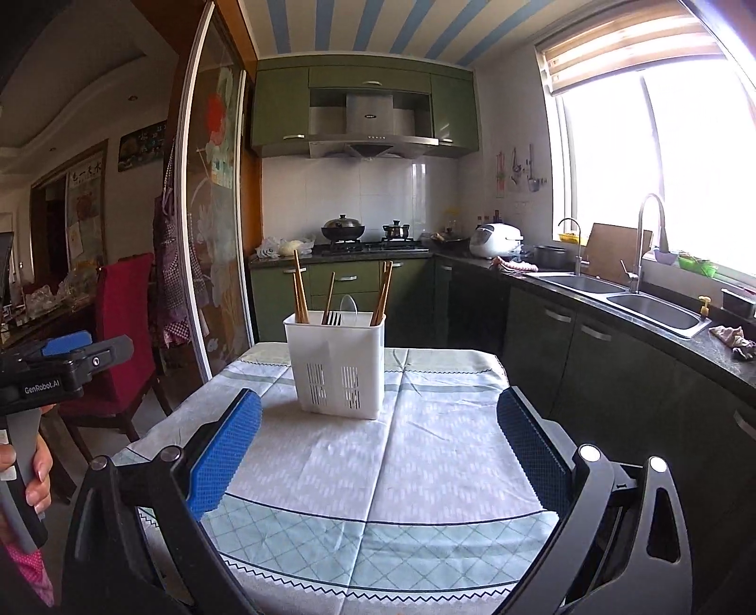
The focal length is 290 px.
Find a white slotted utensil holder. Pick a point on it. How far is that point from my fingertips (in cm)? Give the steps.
Where the fingertips would meet: at (377, 392), depth ≈ 12.9 cm
White slotted utensil holder: at (338, 364), depth ≈ 40.6 cm
Ahead = object depth - fingertip depth = 40.6 - 12.9 = 27.7 cm
Right of the fingertips ≈ -5.4 cm
Down from the fingertips ≈ 3.7 cm
Total distance = sqrt(ahead^2 + right^2 + down^2) = sqrt(27.7^2 + (-5.4)^2 + 3.7^2) = 28.5 cm
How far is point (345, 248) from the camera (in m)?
2.088
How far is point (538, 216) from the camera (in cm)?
157.7
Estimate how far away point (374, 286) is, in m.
1.974
